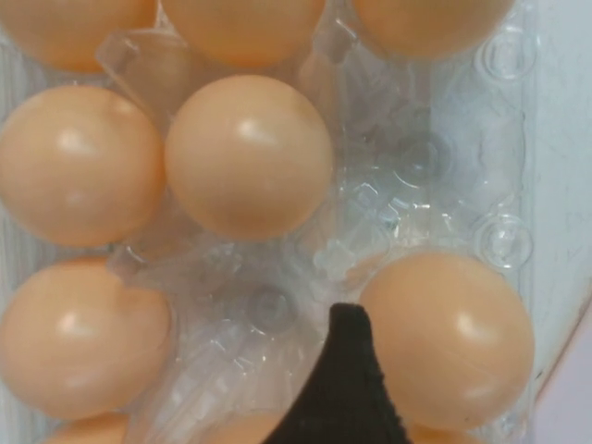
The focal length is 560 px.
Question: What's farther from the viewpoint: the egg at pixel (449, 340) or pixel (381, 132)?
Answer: Pixel (381, 132)

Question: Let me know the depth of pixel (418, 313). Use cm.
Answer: 12.8 cm

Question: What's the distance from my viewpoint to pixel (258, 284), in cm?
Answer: 16.9 cm

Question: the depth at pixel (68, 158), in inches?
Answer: 5.0 in

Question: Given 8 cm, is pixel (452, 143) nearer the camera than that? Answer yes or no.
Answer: No

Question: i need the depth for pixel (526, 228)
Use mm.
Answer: 180 mm

